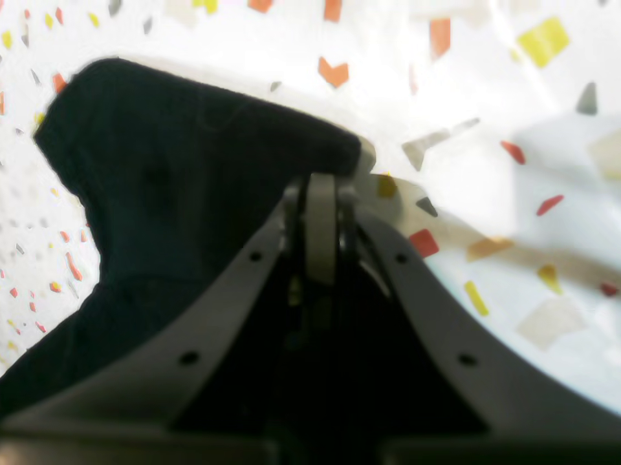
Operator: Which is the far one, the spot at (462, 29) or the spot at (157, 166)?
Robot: The spot at (157, 166)
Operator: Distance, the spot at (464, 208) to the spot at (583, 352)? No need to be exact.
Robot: Roughly 6cm
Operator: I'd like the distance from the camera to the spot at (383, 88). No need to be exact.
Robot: Roughly 11cm
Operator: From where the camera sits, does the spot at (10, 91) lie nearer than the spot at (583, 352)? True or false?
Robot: False
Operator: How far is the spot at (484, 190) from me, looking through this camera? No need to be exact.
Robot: Roughly 10cm
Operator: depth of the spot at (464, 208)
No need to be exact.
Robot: Roughly 11cm
